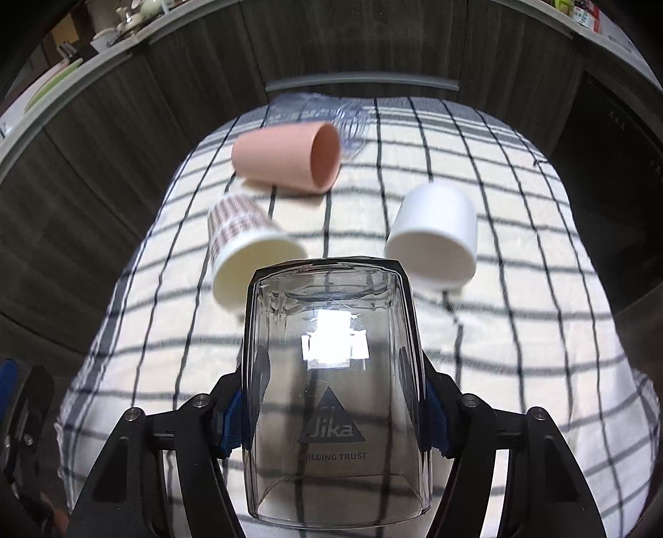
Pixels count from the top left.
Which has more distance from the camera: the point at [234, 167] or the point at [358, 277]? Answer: When the point at [358, 277] and the point at [234, 167] are compared by camera distance, the farther is the point at [234, 167].
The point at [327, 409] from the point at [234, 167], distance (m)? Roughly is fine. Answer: The point at [327, 409] and the point at [234, 167] sit about 0.27 m from each other.
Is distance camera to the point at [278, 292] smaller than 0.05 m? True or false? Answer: False
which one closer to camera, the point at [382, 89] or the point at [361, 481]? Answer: Comparing how far the point at [382, 89] and the point at [361, 481] are from the camera, the nearer is the point at [361, 481].
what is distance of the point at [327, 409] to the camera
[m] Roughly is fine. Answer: From the lens, the point at [327, 409] is about 0.07 m away.
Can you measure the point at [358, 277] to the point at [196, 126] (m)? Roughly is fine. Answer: The segment joining the point at [358, 277] and the point at [196, 126] has a length of 1.00 m.
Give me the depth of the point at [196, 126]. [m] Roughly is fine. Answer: The range from the camera to the point at [196, 126] is 0.71 m.
